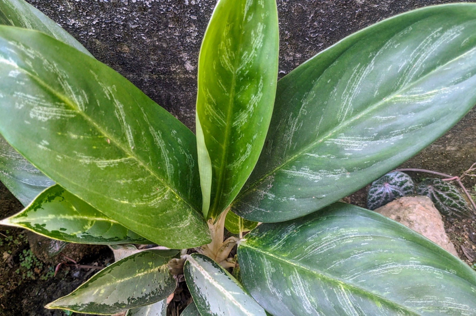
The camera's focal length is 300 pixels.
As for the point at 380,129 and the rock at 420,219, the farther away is the rock at 420,219.
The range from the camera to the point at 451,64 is 16.3 cm.
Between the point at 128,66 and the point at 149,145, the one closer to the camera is the point at 149,145.
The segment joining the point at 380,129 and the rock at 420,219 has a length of 16.1 cm.
